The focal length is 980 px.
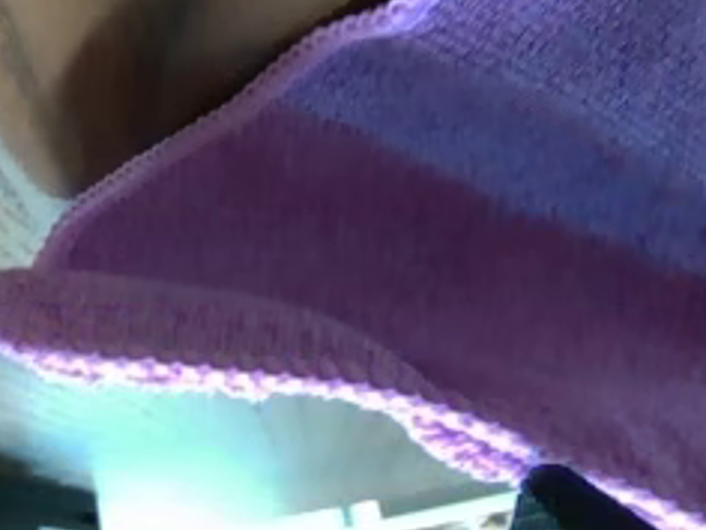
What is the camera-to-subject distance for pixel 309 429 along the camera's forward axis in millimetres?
448

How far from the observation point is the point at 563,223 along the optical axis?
18.1cm

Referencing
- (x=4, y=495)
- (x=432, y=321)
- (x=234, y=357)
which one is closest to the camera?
(x=234, y=357)

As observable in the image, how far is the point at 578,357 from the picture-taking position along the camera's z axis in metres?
0.184

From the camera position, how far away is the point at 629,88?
0.156 meters

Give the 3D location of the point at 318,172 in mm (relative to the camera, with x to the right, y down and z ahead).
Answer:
(-6, -14, 151)

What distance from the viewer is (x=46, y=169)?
0.156 metres

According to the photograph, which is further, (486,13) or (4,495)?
(4,495)

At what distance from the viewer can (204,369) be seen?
0.128m

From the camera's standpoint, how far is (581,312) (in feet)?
0.616

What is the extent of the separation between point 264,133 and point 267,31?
0.68 inches

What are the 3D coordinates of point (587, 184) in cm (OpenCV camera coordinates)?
(3.9, -1.4, 17.6)

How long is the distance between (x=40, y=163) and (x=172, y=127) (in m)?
0.023

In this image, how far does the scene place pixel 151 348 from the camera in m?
0.126

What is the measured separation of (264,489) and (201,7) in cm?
54.9

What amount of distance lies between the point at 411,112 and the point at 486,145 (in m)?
0.017

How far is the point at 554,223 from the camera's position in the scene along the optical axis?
180 mm

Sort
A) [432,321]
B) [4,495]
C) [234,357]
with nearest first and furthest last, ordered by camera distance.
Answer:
1. [234,357]
2. [432,321]
3. [4,495]

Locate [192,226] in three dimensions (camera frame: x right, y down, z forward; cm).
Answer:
(-2.4, -0.6, 14.3)

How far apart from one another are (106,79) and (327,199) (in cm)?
3.9

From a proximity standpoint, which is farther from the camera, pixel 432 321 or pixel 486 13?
pixel 432 321

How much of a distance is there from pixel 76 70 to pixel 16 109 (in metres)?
0.013
